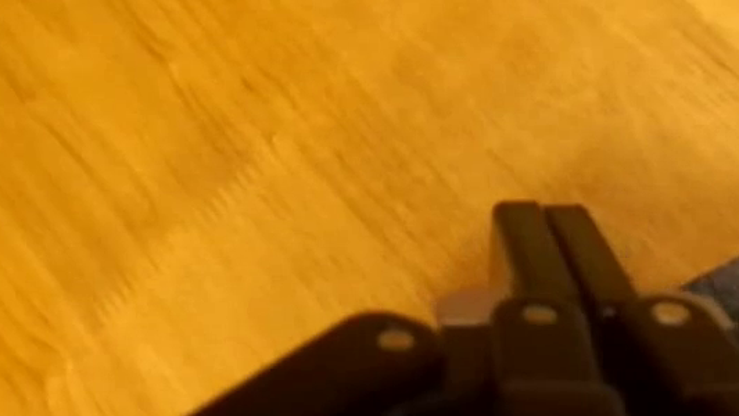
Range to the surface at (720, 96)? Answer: approximately 9.4 inches
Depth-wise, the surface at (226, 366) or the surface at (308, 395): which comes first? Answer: the surface at (308, 395)
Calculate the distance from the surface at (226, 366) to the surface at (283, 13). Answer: approximately 3.8 inches
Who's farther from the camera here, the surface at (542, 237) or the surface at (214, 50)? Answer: the surface at (214, 50)
